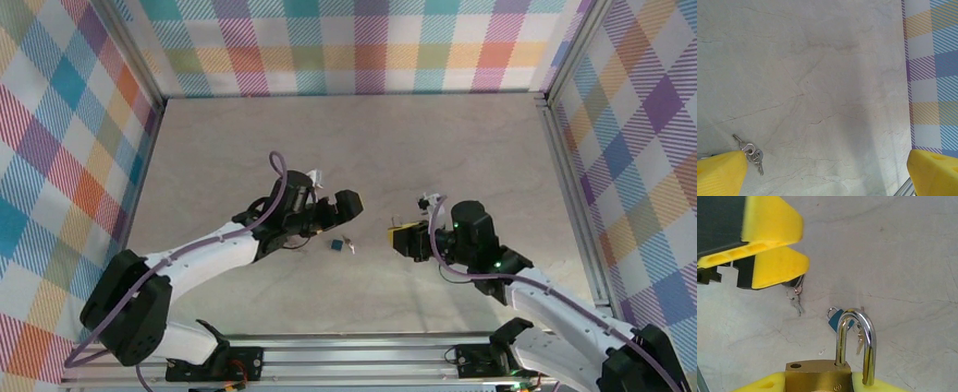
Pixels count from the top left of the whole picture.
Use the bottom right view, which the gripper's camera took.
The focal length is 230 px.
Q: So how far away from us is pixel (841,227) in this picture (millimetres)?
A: Relative to the camera, pixel (841,227) sits at a depth of 381 mm.
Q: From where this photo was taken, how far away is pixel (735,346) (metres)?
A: The z-distance from the camera to pixel (735,346) is 0.385 m.
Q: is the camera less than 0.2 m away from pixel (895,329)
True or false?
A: False.
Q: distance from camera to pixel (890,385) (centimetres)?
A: Pixel (890,385) sits 7.9 cm from the camera.
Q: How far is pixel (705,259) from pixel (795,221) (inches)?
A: A straight line from pixel (705,259) to pixel (795,221) would be 2.1 in long.
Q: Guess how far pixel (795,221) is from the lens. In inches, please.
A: From the viewpoint of this photo, pixel (795,221) is 5.1 in away.
